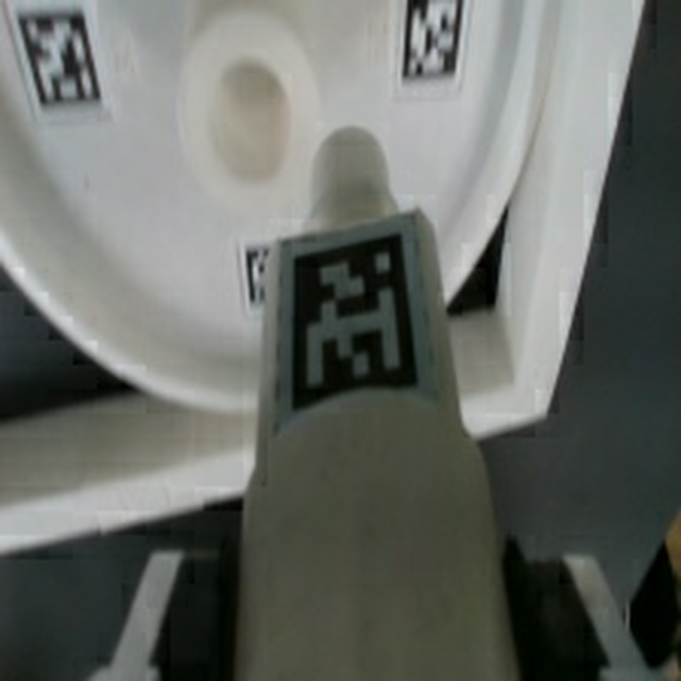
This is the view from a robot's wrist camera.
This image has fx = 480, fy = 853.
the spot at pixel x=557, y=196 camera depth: 18.1cm
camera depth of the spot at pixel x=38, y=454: 22.3cm
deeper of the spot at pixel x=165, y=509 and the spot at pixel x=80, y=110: the spot at pixel x=165, y=509
